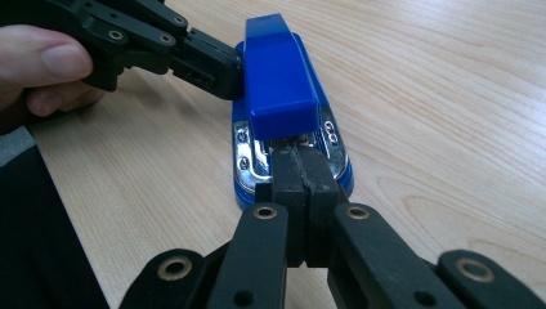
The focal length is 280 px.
* **farther object (the spot at pixel x=207, y=27 | the spot at pixel x=233, y=122):** The spot at pixel x=207, y=27
* **farther object (the spot at pixel x=384, y=117 | the spot at pixel x=439, y=17):** The spot at pixel x=439, y=17
* **farther object (the spot at pixel x=113, y=160 | the spot at pixel x=115, y=287):** The spot at pixel x=113, y=160
